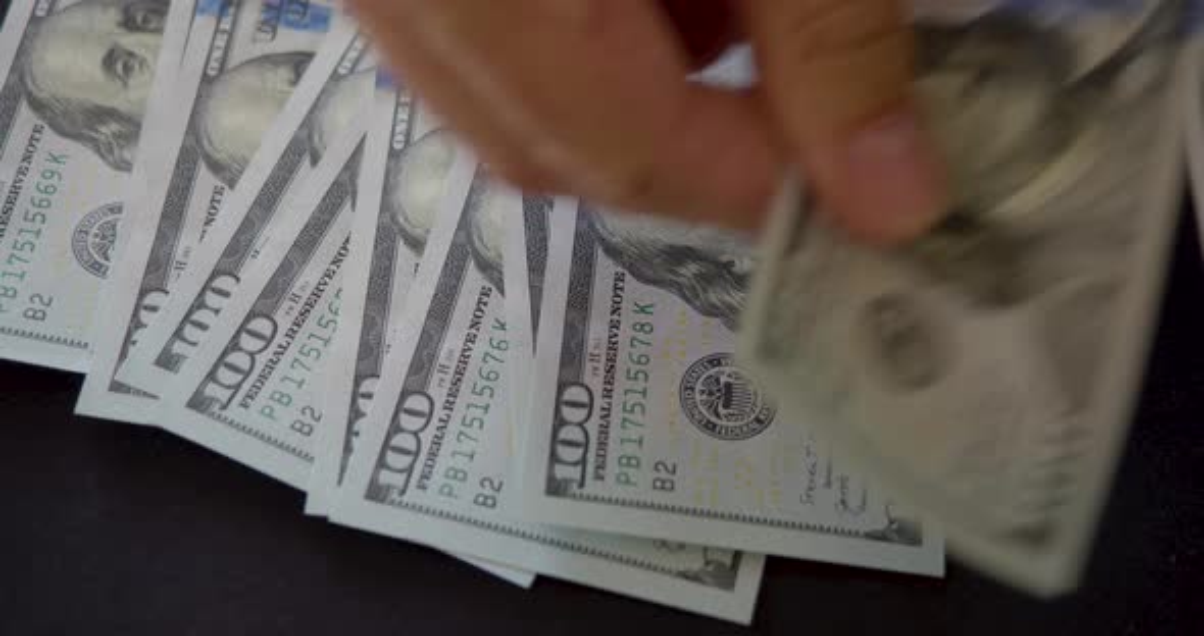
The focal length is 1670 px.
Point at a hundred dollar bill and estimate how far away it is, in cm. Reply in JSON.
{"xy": [376, 294], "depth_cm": 26.4}
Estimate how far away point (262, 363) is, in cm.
26.3
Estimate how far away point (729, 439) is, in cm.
24.6
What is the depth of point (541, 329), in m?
0.256
